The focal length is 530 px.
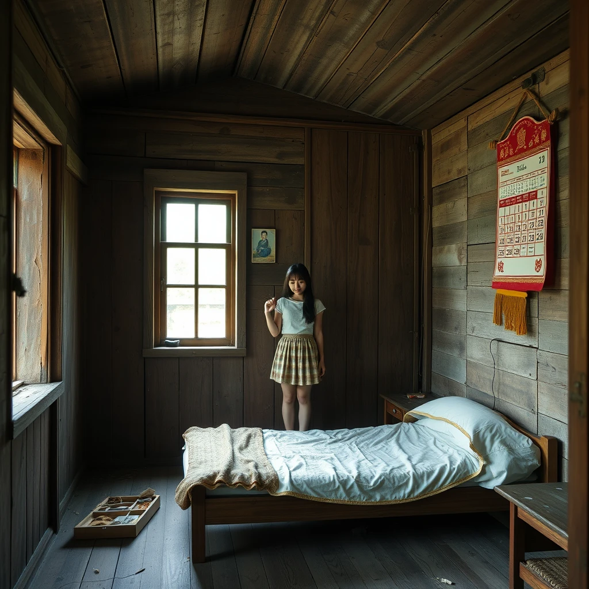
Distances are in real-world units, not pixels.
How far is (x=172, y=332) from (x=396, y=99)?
2.47 meters

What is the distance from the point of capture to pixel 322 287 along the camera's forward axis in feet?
14.3

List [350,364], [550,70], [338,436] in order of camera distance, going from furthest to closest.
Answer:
[350,364] → [338,436] → [550,70]

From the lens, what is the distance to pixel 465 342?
12.6ft

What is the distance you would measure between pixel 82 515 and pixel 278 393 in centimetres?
167

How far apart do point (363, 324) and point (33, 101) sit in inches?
113

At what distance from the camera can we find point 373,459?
3078mm

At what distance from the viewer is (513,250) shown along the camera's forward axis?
317 cm

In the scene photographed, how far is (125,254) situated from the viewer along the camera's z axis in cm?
407

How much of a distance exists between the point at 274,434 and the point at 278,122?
2.41 metres

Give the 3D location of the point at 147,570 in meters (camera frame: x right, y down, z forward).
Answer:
(-0.71, 1.34, 2.58)

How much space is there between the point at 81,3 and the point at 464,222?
274cm

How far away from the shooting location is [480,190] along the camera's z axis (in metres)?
3.64

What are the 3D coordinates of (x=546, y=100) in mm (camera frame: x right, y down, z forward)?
(1396, -1071, 2949)

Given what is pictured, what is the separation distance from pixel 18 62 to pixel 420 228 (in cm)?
318

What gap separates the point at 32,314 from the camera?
2.89 meters

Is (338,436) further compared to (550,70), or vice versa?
(338,436)

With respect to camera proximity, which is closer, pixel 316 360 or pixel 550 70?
pixel 550 70

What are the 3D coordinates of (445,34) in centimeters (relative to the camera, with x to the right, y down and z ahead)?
(84, -144, 296)

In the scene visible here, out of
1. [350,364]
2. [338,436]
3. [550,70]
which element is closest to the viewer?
[550,70]

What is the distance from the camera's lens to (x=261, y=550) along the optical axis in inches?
111

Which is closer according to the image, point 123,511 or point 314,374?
point 123,511

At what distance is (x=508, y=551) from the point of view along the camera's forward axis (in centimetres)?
280
